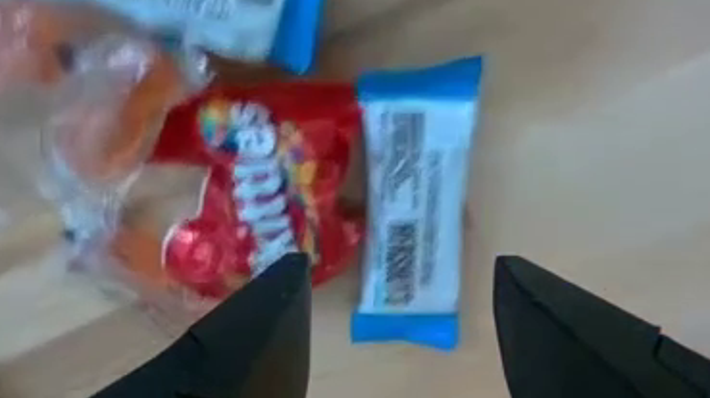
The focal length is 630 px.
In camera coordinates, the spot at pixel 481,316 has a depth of 8.2 inches.
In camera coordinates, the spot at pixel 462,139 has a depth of 6.6 inches.
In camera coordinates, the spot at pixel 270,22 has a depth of 6.1 inches.
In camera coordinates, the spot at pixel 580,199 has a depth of 7.4 inches.
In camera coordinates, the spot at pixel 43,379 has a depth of 9.1 inches.
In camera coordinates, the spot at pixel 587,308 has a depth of 3.3 inches.
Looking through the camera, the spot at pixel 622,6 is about 6.5 inches away.
